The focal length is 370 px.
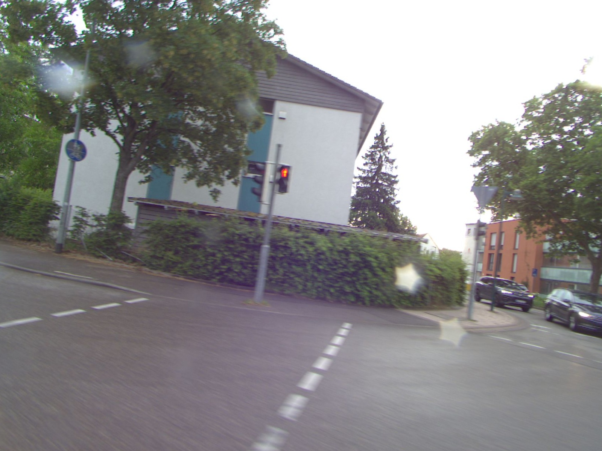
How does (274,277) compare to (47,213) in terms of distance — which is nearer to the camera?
(274,277)

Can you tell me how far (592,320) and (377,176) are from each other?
28.5 metres

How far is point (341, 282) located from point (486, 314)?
7116mm

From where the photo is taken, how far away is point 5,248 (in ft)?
33.2

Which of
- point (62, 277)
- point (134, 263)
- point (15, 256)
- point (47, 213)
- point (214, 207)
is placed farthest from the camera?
point (214, 207)

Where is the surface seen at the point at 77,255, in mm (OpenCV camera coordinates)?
(-6181, 796, 10743)

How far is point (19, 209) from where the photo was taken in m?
12.2

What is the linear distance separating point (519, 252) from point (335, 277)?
1662 inches

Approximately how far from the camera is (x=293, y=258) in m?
10.2

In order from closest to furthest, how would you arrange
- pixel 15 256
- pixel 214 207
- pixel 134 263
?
pixel 15 256 → pixel 134 263 → pixel 214 207

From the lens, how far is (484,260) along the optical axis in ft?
172

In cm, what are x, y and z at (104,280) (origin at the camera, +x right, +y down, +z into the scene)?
(-398, 109, 782)

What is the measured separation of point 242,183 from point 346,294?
8.37 metres

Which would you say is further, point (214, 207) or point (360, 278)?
point (214, 207)

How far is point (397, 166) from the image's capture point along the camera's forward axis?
39.6m

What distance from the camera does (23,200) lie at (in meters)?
12.3

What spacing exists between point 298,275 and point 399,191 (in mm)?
32482

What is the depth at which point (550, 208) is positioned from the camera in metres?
22.0

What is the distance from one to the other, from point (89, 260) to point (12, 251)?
1.67 metres

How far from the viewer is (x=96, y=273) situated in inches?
335

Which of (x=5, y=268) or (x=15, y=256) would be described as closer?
(x=5, y=268)

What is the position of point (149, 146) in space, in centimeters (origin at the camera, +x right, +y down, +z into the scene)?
(-485, -243, 1235)

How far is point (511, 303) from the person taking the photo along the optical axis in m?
19.2
